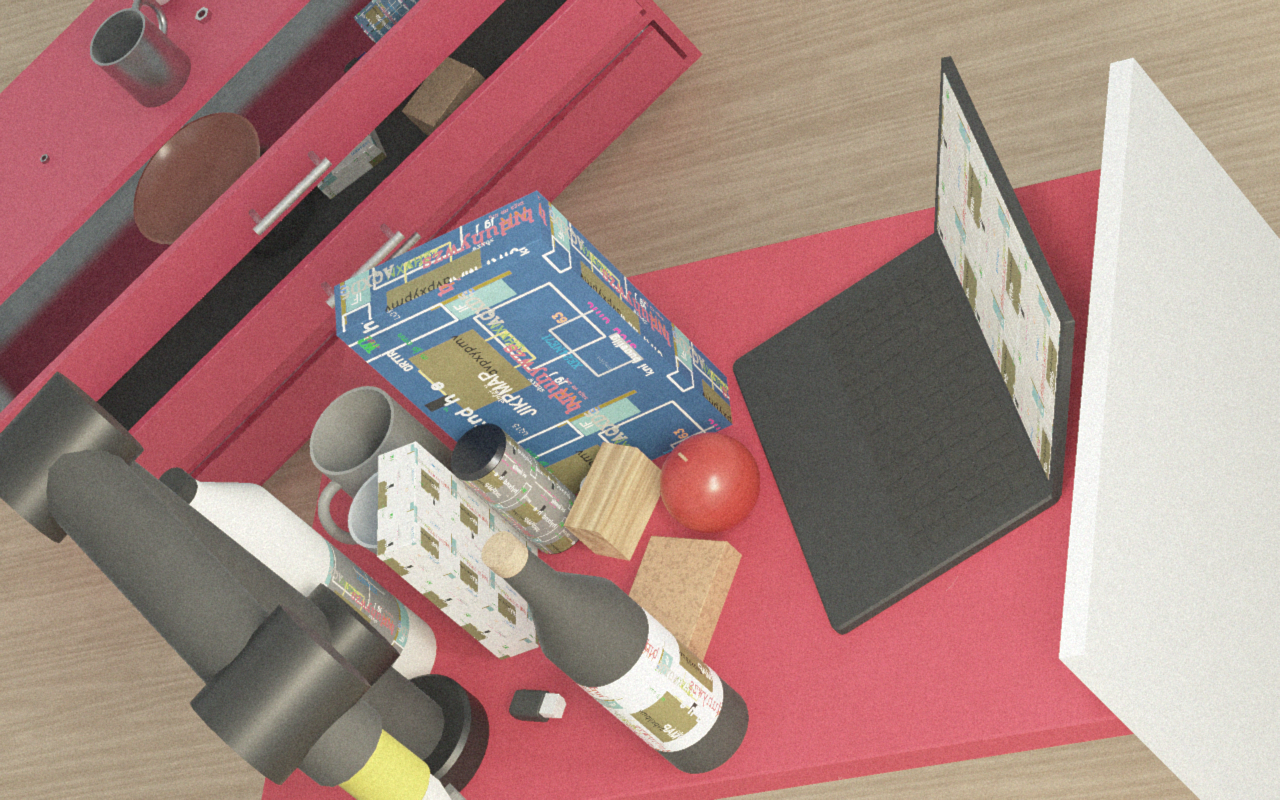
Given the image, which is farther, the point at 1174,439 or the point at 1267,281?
the point at 1267,281

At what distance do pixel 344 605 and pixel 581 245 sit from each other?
0.34m

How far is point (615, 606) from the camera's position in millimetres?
3304

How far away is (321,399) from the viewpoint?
17.000ft

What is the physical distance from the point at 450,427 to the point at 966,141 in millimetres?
490

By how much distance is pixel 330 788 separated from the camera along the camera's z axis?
11.945 feet

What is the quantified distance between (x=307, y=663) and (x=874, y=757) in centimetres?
53.4

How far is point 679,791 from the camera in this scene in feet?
11.31

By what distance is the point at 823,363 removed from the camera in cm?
357.1

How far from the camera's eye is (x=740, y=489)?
350.3 centimetres

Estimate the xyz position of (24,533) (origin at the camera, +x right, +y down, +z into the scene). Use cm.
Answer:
(-75.4, 16.4, 540.9)

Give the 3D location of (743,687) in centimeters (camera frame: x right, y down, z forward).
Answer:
(8.1, 22.5, 345.7)

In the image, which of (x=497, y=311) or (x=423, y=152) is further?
(x=423, y=152)

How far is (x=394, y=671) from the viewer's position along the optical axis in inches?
138.63

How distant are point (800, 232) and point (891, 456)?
1500 millimetres

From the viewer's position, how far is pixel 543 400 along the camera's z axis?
3559 millimetres

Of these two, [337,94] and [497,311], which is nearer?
[497,311]
